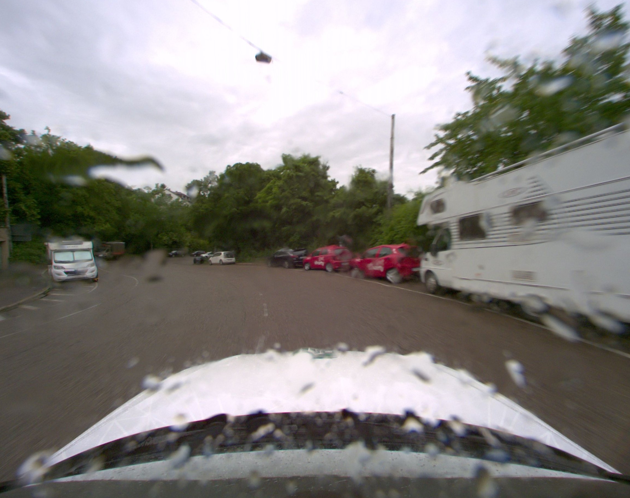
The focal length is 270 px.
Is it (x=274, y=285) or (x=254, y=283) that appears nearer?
(x=274, y=285)

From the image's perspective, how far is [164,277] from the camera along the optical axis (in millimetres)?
17091

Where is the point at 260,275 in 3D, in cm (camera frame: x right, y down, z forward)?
(-325, 154, 1579)

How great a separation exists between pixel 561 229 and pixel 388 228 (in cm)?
1143

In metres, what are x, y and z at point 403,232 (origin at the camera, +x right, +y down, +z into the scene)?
(4.83, -0.87, 14.60)

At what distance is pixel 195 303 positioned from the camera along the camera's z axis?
8.29m

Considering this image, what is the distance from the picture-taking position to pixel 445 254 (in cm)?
753

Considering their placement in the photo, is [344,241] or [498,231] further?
[344,241]

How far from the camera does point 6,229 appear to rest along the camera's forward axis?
25.5 m

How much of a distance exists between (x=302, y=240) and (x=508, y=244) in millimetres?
21325

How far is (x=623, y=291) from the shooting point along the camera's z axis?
3.55 metres

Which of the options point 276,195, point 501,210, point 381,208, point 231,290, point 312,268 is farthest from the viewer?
point 276,195

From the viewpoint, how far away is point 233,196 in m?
30.5

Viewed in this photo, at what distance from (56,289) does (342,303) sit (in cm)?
1739

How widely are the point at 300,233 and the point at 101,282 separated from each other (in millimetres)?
15883

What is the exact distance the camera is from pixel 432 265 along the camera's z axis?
796 centimetres

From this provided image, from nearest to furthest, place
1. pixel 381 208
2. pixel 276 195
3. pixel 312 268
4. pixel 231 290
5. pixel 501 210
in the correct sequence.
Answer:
pixel 501 210 < pixel 231 290 < pixel 312 268 < pixel 381 208 < pixel 276 195

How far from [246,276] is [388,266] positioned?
843 cm

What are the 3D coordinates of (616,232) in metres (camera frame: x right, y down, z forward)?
(3.99, -0.21, 3.58)

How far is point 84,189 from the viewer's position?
4356 cm

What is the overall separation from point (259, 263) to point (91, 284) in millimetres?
13676

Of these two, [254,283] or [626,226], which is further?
[254,283]

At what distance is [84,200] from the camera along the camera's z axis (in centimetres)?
3814
